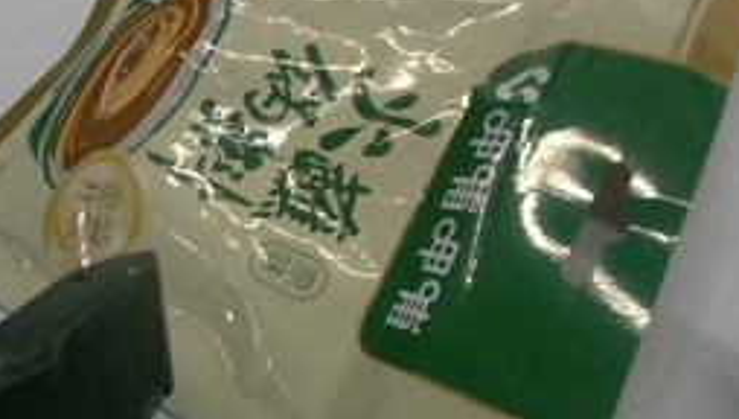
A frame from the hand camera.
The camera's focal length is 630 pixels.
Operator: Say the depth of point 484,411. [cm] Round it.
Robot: About 10cm.
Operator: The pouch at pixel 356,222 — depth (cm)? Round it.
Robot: About 13cm.
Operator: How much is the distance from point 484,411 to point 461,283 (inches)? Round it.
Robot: About 1in.
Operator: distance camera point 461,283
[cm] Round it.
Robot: About 11cm.
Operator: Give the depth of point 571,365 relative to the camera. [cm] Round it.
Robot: About 10cm.
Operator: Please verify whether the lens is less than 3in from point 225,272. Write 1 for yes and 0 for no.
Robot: 0
